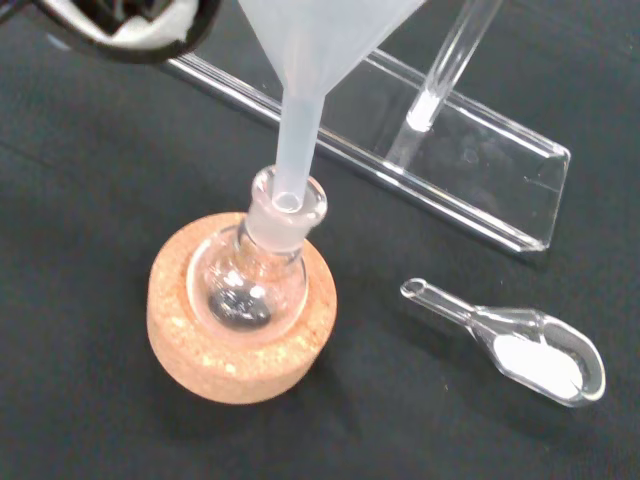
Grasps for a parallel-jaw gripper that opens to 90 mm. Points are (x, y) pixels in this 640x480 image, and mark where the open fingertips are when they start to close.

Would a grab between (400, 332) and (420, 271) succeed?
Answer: No

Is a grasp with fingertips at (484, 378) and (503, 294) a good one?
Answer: Yes

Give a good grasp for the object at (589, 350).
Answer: [[492, 370], [503, 304]]

